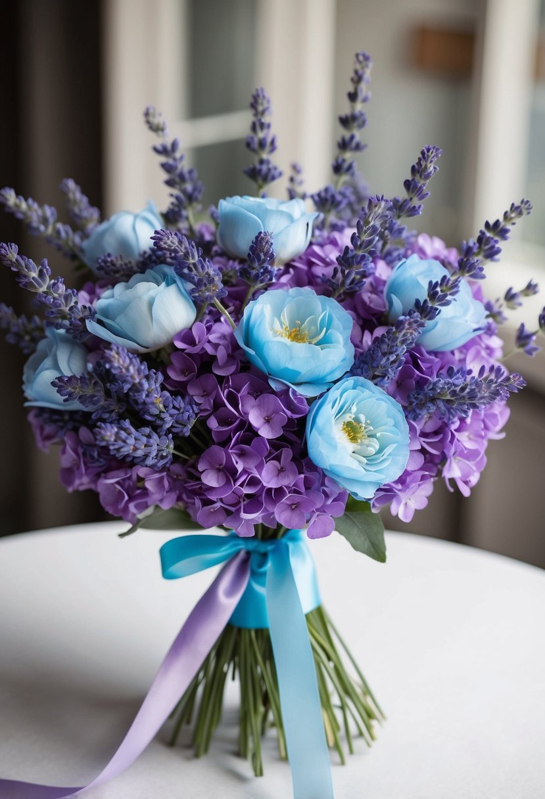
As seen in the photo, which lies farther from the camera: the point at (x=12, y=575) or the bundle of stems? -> The point at (x=12, y=575).
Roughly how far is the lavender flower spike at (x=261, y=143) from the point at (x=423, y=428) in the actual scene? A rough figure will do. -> Roughly 8 inches.
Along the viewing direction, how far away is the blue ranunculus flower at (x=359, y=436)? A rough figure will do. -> Roughly 27 inches.
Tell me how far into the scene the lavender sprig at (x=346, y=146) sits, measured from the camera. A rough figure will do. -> Roughly 30 inches.
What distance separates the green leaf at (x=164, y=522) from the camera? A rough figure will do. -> Roughly 30 inches.
